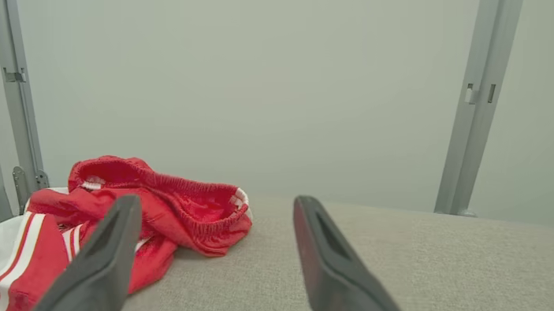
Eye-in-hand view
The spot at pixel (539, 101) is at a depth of 808 mm.
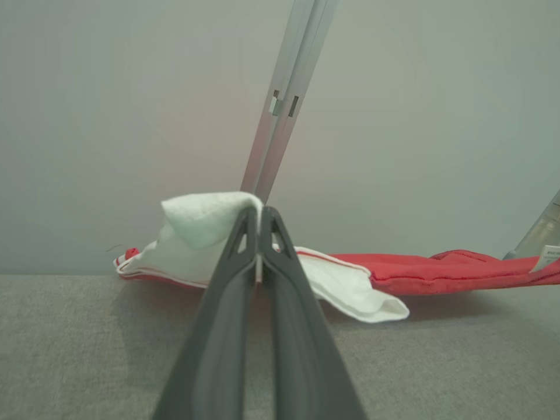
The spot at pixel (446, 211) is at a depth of 747 mm.
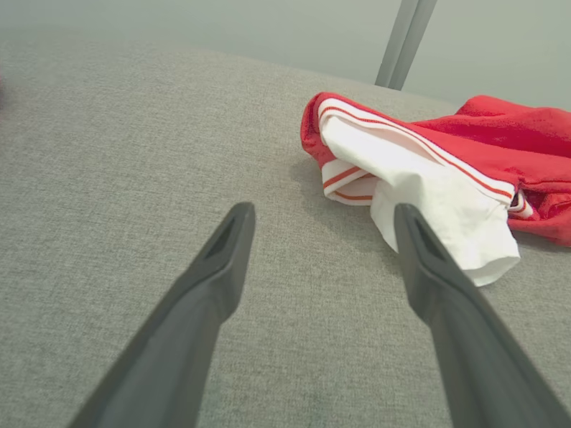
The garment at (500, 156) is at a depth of 250 mm.
